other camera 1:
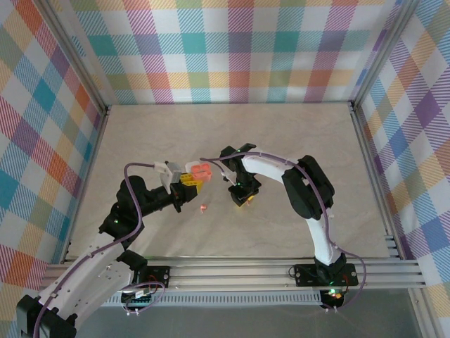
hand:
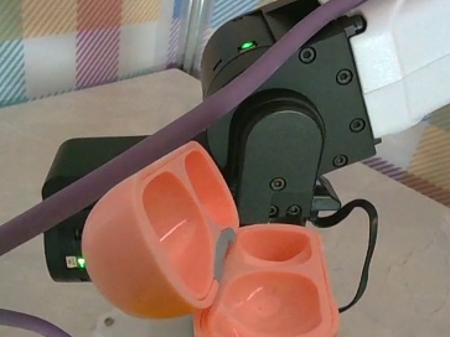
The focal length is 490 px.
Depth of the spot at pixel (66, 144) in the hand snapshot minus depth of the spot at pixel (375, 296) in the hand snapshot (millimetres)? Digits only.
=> -254
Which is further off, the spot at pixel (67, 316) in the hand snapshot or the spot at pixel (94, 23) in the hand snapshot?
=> spot at pixel (94, 23) in the hand snapshot
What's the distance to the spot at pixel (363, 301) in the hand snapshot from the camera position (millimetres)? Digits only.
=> 482
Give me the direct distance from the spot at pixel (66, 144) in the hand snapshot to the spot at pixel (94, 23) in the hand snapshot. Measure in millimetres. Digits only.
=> 589
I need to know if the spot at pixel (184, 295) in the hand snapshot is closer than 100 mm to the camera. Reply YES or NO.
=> YES
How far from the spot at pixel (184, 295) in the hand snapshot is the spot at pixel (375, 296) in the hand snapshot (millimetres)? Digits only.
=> 469
